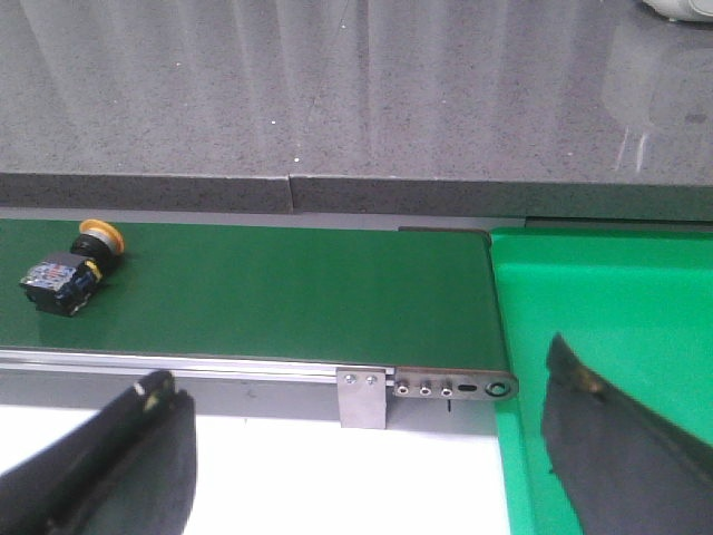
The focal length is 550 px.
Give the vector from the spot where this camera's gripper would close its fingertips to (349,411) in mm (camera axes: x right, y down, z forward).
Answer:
(-6, 81, 279)

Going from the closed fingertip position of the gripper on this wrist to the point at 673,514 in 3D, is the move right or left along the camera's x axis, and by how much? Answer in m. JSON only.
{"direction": "right", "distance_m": 0.038}

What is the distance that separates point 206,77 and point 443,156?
1.123 feet

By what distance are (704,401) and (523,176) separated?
225 mm

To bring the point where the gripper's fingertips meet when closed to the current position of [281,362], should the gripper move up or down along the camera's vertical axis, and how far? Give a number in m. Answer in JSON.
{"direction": "down", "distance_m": 0.041}

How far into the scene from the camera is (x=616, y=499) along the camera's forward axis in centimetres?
8.7

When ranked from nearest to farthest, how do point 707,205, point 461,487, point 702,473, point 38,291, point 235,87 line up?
point 702,473 → point 461,487 → point 38,291 → point 707,205 → point 235,87

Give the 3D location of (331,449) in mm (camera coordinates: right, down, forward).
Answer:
(-15, 140, 396)

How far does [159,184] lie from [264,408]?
236 millimetres

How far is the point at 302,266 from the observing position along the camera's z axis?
0.443 m

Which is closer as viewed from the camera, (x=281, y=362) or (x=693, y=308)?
(x=281, y=362)

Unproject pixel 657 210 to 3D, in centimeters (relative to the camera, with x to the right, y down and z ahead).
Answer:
(27.1, -4.0, 49.3)

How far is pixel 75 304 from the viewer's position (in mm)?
412

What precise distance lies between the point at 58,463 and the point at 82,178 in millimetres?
501

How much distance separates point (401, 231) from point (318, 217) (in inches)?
3.88

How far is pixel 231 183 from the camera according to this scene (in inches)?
20.11

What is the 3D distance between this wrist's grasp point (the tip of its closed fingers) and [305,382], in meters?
0.269

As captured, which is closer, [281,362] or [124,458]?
[124,458]

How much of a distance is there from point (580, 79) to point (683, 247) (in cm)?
25.0

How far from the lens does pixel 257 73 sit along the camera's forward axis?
0.696 metres

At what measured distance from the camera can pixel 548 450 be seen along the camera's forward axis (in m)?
0.113

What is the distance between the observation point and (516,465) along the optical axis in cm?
35.4

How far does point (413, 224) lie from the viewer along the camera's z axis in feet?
1.736

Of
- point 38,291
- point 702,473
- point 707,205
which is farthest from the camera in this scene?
point 707,205

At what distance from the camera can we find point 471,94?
0.633 metres

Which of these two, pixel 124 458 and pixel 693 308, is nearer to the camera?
pixel 124 458

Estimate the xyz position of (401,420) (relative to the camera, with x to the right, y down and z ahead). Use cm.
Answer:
(3.6, 12.4, 41.2)
